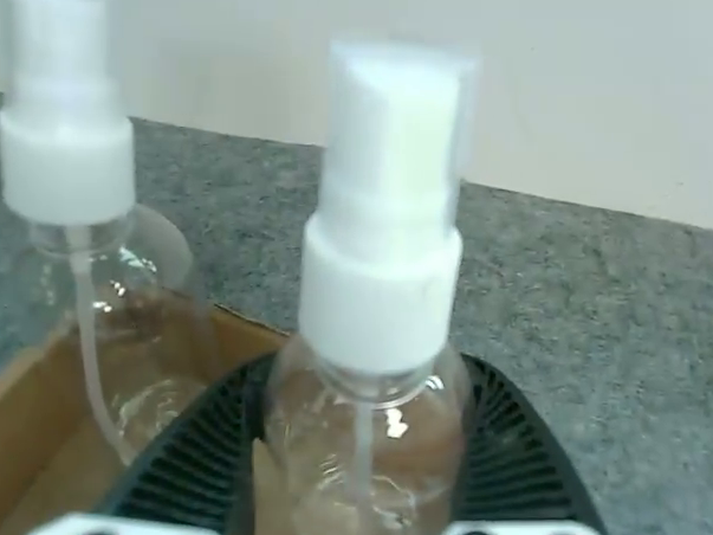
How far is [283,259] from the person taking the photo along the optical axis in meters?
0.242

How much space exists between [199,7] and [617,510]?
0.888 ft

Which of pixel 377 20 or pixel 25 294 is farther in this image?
pixel 377 20

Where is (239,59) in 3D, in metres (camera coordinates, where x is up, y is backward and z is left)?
(0.103, -0.266, 0.058)

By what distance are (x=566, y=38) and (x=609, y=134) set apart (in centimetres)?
5.3

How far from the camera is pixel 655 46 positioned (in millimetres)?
226

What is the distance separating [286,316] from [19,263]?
4.60 inches

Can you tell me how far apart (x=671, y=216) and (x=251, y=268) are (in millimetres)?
217

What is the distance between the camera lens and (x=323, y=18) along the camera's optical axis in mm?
245

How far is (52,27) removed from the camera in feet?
0.284

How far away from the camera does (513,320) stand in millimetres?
230

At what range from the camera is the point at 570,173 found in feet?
0.897

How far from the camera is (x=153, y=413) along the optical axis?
0.185 m

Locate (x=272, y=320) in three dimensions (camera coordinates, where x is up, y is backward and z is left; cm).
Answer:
(-2.2, -22.1, 3.5)

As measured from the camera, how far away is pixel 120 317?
5.01 inches

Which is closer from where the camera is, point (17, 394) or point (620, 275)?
point (17, 394)

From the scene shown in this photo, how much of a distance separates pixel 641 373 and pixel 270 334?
153 mm

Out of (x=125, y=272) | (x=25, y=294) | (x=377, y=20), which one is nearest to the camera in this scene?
(x=125, y=272)

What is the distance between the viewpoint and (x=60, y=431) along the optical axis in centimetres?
17.6

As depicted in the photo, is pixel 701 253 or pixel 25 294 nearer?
pixel 25 294

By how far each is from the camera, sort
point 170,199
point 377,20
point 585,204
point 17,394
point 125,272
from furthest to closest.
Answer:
point 585,204 → point 170,199 → point 377,20 → point 17,394 → point 125,272

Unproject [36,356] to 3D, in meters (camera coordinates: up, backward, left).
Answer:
(-0.026, -0.159, 0.094)

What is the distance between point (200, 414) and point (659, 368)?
0.197 meters
